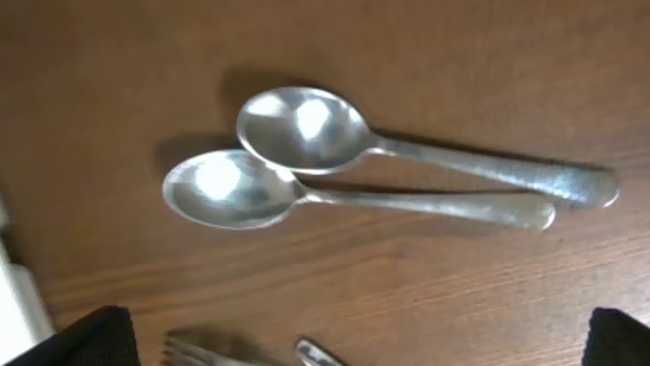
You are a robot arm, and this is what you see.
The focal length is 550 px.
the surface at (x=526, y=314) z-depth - 28.7 centimeters.
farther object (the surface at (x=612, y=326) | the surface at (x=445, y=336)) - The surface at (x=445, y=336).
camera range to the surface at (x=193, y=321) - 30.9 centimeters.
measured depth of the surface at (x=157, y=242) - 30.4 centimeters.
